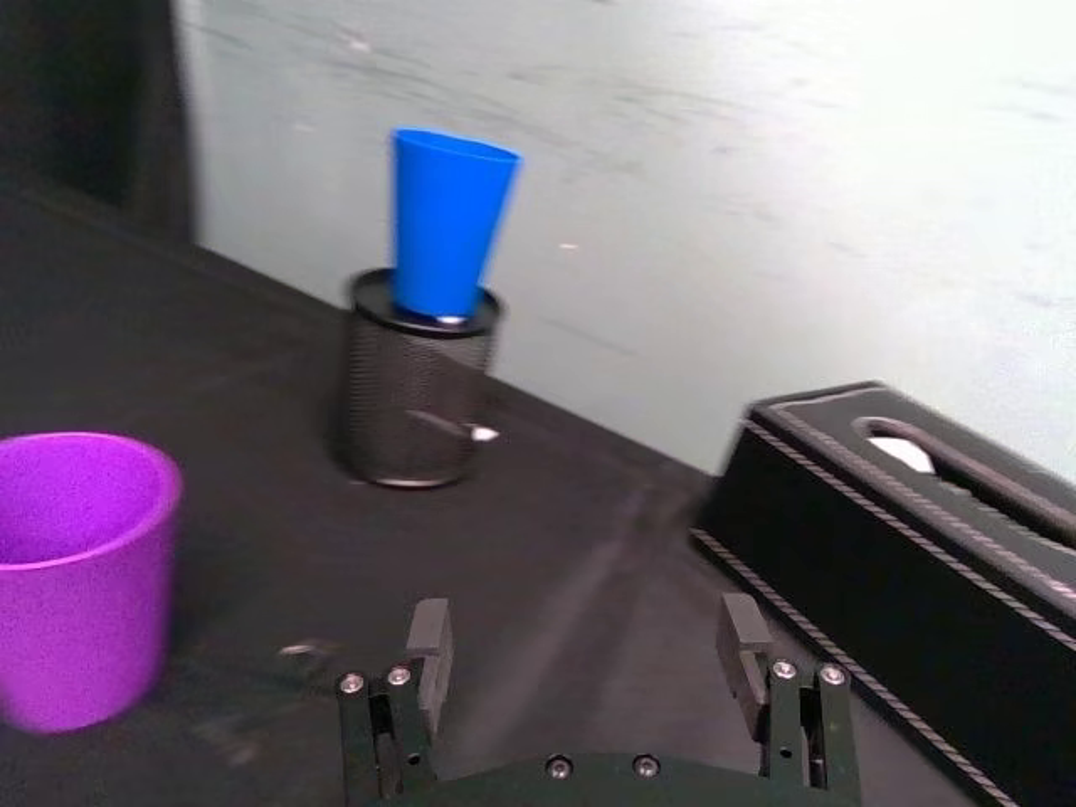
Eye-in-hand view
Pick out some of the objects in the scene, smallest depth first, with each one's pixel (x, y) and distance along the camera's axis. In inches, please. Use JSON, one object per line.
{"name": "purple cup", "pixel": [88, 522], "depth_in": 8.9}
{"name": "black tissue box", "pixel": [913, 550], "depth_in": 10.6}
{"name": "blue cup", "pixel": [451, 194], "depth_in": 11.9}
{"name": "black mesh pen holder", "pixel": [416, 385], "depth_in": 13.1}

